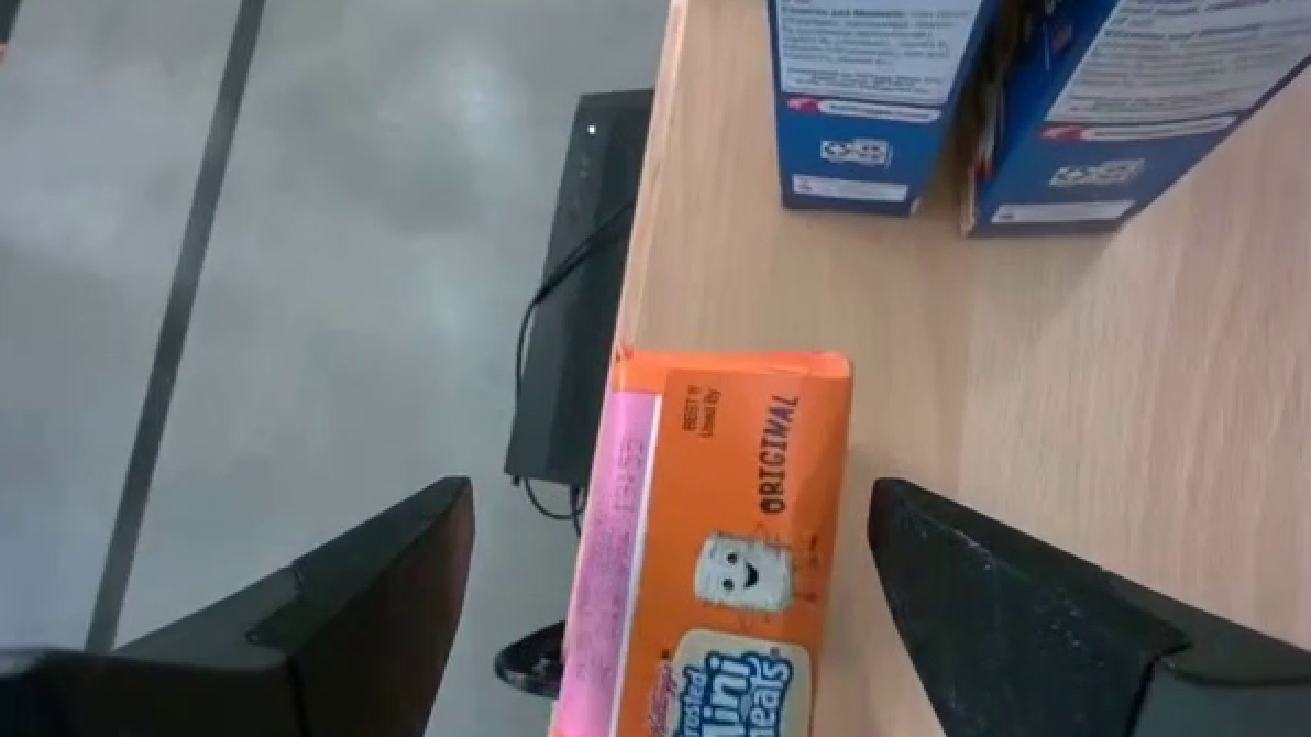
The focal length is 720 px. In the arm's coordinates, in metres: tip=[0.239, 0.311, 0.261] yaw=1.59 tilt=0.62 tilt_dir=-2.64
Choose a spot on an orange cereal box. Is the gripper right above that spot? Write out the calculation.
Orange cereal box: at (696, 610)
Where the gripper would land: (681, 513)
Offset right in the image ≈ 0.003 m
Offset up in the image ≈ -0.014 m
Image right, in the arm's axes = (cos(yaw), sin(yaw)) = (cos(1.59), sin(1.59)) = (-0.019, 1.000)
Image up, in the arm's axes = (-sin(yaw), cos(yaw)) = (-1.000, -0.019)
Move = offset right · image right + offset up · image up = 0.003 · (-0.019, 1.000) + (-0.014) · (-1.000, -0.019) = (0.014, 0.003) m
Target = tip + move = (0.239, 0.311) + (0.014, 0.003) = (0.253, 0.314) m
Distance to move = √(0.014² + 0.003²) = 0.014 m
Lined up (within 0.02 m)? 0.014 < 0.02, so yes
